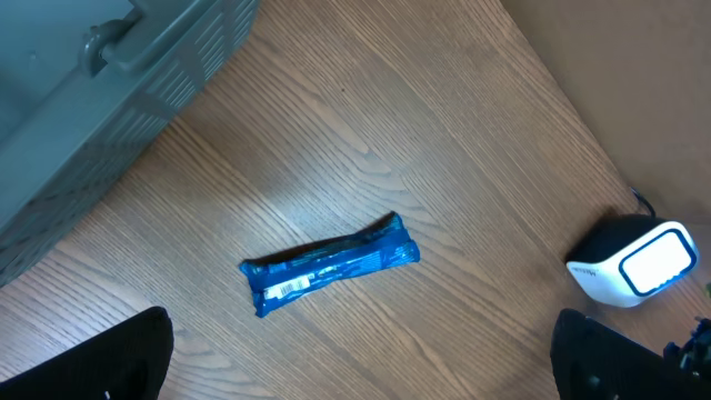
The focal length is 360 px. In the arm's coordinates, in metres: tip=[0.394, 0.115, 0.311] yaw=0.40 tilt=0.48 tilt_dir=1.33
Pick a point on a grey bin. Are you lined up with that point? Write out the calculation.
Grey bin: at (100, 82)
Spot straight below the gripper: (270, 207)
Offset right in the image ≈ -0.090 m
Offset up in the image ≈ 0.080 m
Image right, in the arm's axes = (cos(yaw), sin(yaw)) = (cos(0.40), sin(0.40)) = (0.921, 0.389)
Image up, in the arm's axes = (-sin(yaw), cos(yaw)) = (-0.389, 0.921)
Move = offset right · image right + offset up · image up = -0.090 · (0.921, 0.389) + 0.080 · (-0.389, 0.921) = (-0.114, 0.039) m
Target = tip + move = (0.394, 0.115) + (-0.114, 0.039) = (0.280, 0.154) m
Distance to move = √((-0.114)² + 0.039²) = 0.120 m
Lined up (within 0.02 m)? 0.120 ≥ 0.02, so no
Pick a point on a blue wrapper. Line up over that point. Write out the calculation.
Blue wrapper: at (292, 272)
Spot straight below the gripper: (270, 207)
Offset right in the image ≈ 0.020 m
Offset up in the image ≈ -0.065 m
Image right, in the arm's axes = (cos(yaw), sin(yaw)) = (cos(0.40), sin(0.40)) = (0.921, 0.389)
Image up, in the arm's axes = (-sin(yaw), cos(yaw)) = (-0.389, 0.921)
Move = offset right · image right + offset up · image up = 0.020 · (0.921, 0.389) + (-0.065) · (-0.389, 0.921) = (0.044, -0.052) m
Target = tip + move = (0.394, 0.115) + (0.044, -0.052) = (0.438, 0.063) m
Distance to move = √(0.044² + (-0.052)²) = 0.068 m
Lined up already (within 0.02 m)? 0.068 ≥ 0.02, so no
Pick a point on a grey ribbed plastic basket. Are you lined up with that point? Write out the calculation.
Grey ribbed plastic basket: at (74, 143)
Spot straight below the gripper: (270, 207)
Offset right in the image ≈ -0.101 m
Offset up in the image ≈ 0.052 m
Image right, in the arm's axes = (cos(yaw), sin(yaw)) = (cos(0.40), sin(0.40)) = (0.921, 0.389)
Image up, in the arm's axes = (-sin(yaw), cos(yaw)) = (-0.389, 0.921)
Move = offset right · image right + offset up · image up = -0.101 · (0.921, 0.389) + 0.052 · (-0.389, 0.921) = (-0.113, 0.009) m
Target = tip + move = (0.394, 0.115) + (-0.113, 0.009) = (0.281, 0.124) m
Distance to move = √((-0.113)² + 0.009²) = 0.113 m
Lined up (within 0.02 m)? 0.113 ≥ 0.02, so no
